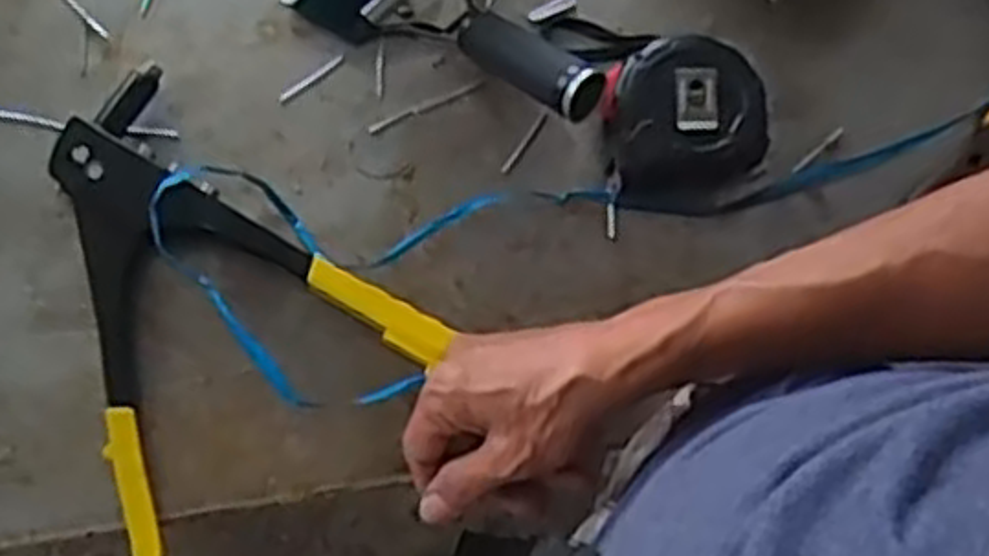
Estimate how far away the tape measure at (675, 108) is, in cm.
63.3
